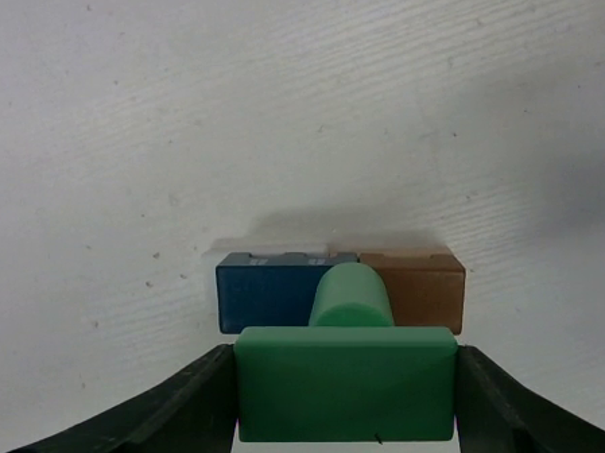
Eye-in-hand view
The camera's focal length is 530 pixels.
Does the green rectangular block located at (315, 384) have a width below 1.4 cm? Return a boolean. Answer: false
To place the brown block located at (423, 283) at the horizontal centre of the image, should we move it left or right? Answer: left
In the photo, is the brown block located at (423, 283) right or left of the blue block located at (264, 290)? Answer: right
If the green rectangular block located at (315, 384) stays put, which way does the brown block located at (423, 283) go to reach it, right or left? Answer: left
